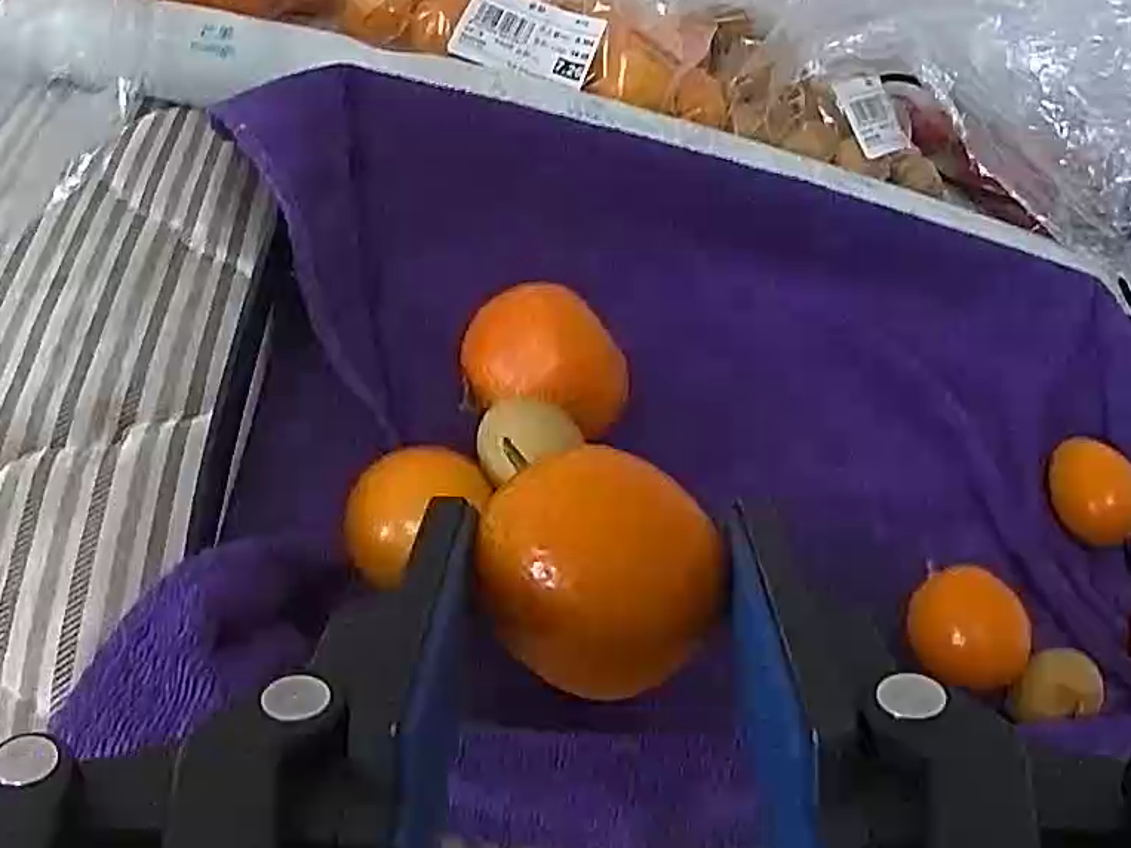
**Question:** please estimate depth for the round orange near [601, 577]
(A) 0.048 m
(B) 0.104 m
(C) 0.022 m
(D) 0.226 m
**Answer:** (B) 0.104 m

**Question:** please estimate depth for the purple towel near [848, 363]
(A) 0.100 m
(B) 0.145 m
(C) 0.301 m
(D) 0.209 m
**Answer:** (C) 0.301 m

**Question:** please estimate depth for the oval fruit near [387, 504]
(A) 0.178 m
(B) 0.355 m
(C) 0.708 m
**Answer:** (A) 0.178 m

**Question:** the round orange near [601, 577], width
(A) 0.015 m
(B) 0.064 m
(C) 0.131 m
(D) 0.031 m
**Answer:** (D) 0.031 m

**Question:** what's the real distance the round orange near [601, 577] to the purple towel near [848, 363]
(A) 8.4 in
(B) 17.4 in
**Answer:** (A) 8.4 in

